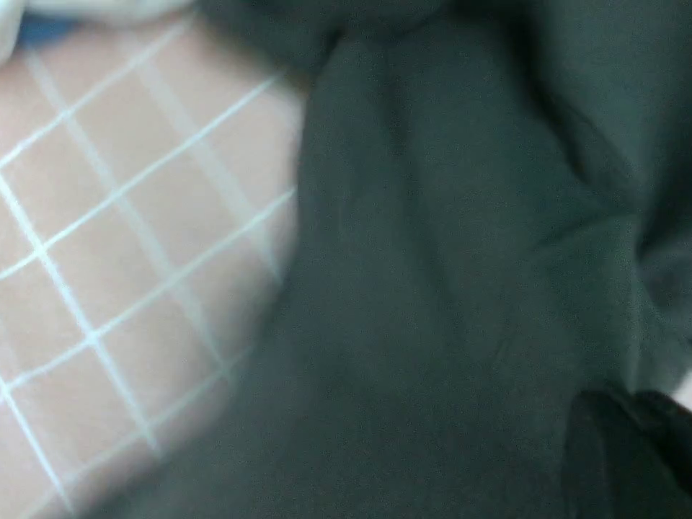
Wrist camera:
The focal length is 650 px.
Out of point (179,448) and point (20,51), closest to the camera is point (179,448).
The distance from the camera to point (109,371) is 28.7 cm.
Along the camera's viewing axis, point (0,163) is 31.6 cm out.
